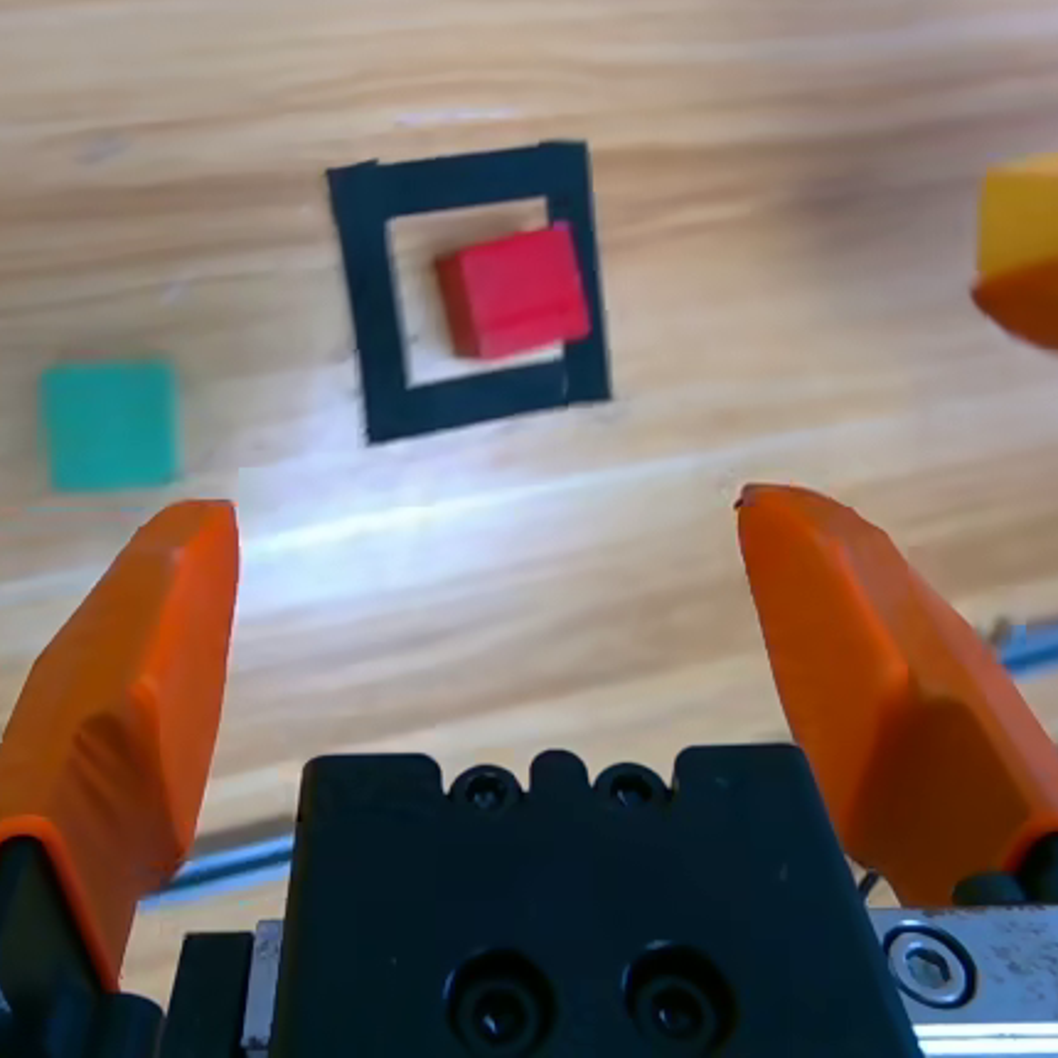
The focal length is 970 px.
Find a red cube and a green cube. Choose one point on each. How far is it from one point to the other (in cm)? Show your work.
Red cube: at (515, 289), depth ≈ 33.4 cm
Green cube: at (109, 431), depth ≈ 30.9 cm
Offset across the image ≈ 14.1 cm
Depth offset = 33.4 - 30.9 = 2.5 cm
Total distance = √(offset across the image² + depth offset²) = √(14.1² + 2.5²) = 14.3 cm
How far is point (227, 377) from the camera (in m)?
0.355
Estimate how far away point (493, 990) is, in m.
0.061
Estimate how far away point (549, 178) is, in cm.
37.2
